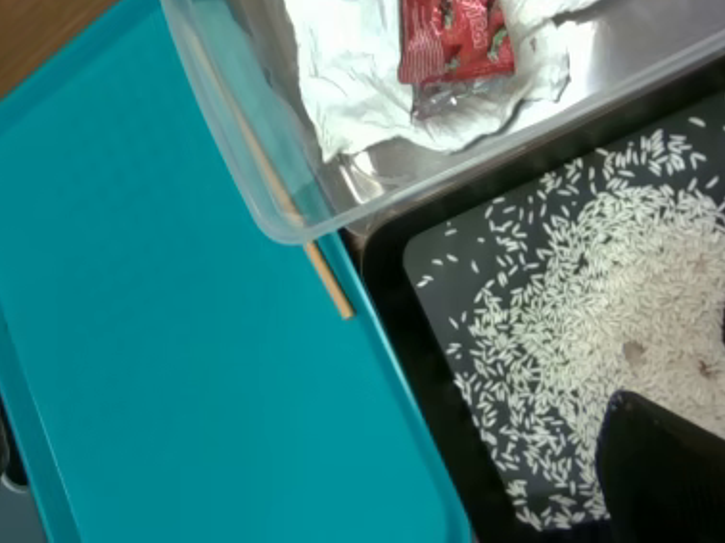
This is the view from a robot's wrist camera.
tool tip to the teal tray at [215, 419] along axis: 23.2 centimeters.
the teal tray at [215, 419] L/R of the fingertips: Left.
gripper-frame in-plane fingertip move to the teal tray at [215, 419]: 5.4 centimeters to the left / 22.6 centimeters down.
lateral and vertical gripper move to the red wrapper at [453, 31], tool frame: 7.1 centimeters to the right / 2.0 centimeters up.
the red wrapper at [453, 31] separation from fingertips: 23.5 centimeters.
